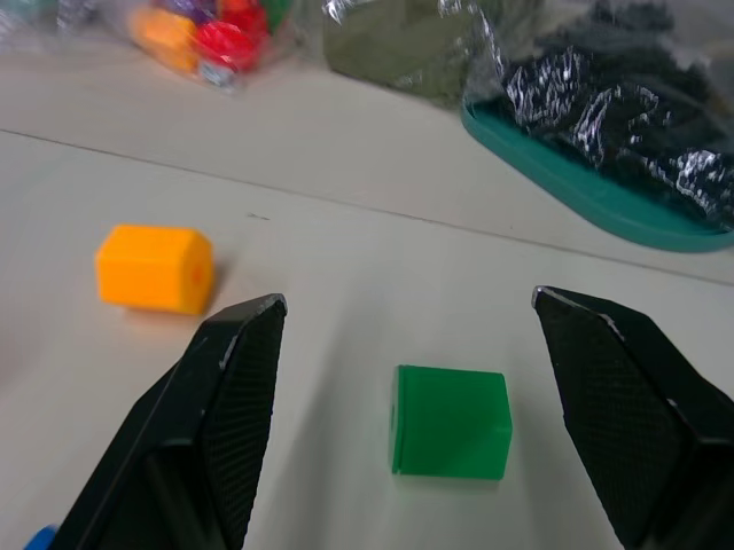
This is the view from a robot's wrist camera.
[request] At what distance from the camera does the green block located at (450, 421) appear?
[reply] Roughly 4.9 inches.
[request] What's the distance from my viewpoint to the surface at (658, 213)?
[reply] 9.4 inches from the camera.
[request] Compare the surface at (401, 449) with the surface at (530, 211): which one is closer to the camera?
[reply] The nearer one is the surface at (401, 449).
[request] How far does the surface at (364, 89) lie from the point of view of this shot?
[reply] Depth: 14.5 inches.
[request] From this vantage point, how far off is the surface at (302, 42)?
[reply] Somewhere near 15.2 inches.
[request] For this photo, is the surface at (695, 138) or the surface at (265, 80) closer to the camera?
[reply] I'd say the surface at (695, 138).
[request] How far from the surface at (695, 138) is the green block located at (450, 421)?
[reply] Around 9.3 inches, point to point.
